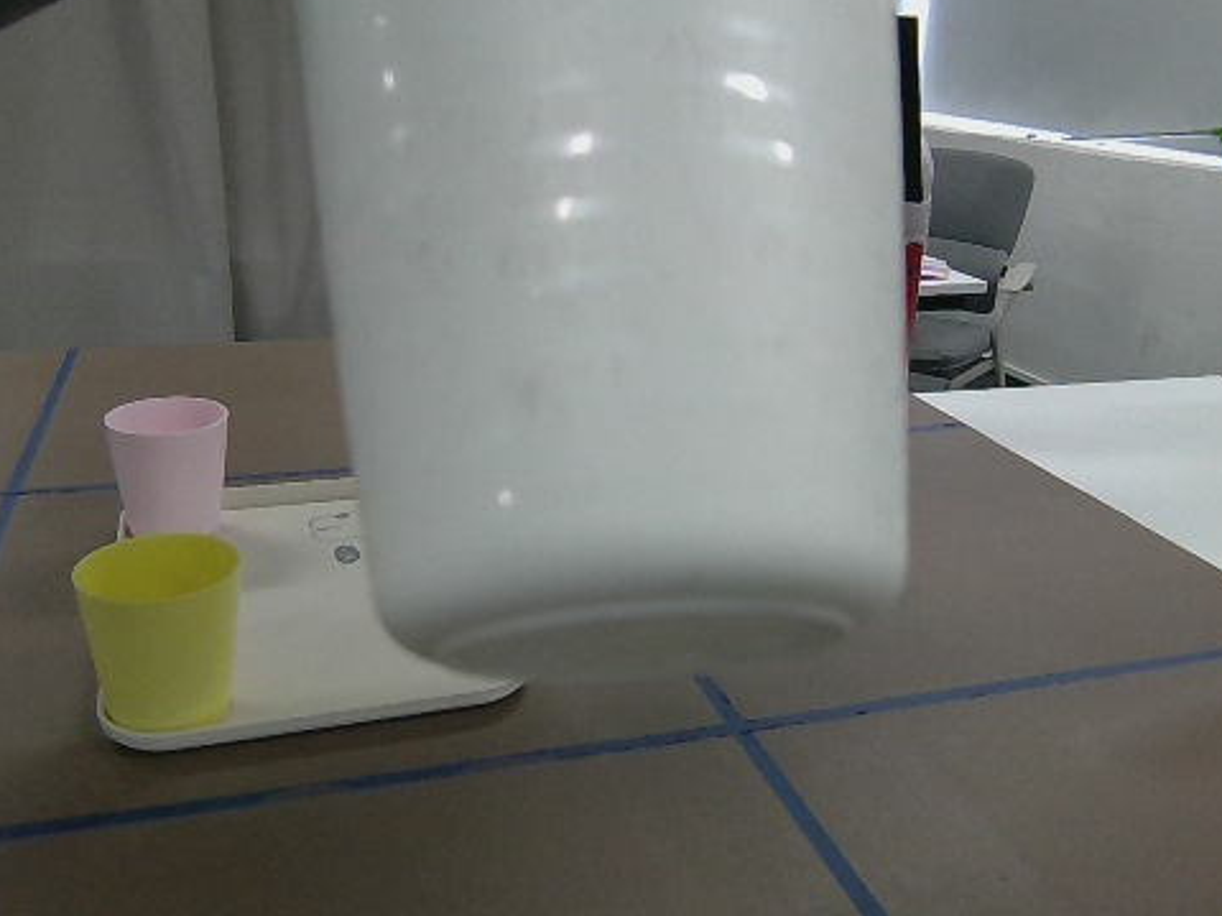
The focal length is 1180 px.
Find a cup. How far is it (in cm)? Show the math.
Pixel: (159, 598)
Endpoints: (155, 537), (155, 731)
Apparent size = 731 − 537 = 194 px
Real size ≈ 9.6 cm
Depth = focal length × real size ÷ apparent size = 1180 × 9.6 ÷ 194 = 58.4 cm
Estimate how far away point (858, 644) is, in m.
0.70
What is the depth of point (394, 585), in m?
0.15
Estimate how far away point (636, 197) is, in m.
0.14
